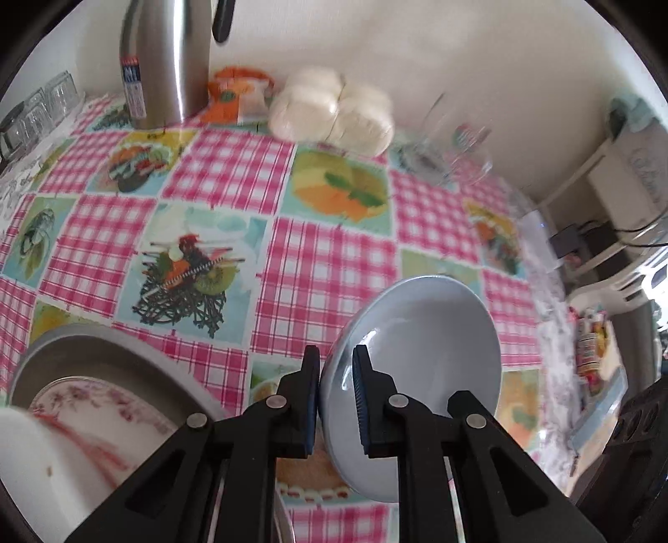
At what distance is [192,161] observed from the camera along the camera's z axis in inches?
8.89

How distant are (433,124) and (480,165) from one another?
0.261ft

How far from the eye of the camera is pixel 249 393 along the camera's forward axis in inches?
6.63

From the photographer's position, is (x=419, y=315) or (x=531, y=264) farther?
(x=531, y=264)

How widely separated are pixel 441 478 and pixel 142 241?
256 mm

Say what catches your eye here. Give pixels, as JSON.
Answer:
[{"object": "grey dish", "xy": [92, 351]}]

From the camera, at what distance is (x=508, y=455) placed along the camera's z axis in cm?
4.7

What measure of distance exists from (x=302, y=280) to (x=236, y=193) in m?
0.111

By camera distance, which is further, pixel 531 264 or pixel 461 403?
pixel 531 264

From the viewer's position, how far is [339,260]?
0.754 ft

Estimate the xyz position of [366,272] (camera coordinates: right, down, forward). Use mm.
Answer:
(31, -13, 232)

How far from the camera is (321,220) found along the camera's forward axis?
0.239 m

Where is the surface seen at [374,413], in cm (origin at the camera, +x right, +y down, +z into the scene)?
(1.3, 4.0, 7.5)

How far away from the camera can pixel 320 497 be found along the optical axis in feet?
0.491

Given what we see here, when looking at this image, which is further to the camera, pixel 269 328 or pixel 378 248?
pixel 378 248

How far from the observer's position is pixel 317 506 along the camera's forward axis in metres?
0.146

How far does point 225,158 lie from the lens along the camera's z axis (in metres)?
0.237

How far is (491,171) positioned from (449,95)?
0.248 meters
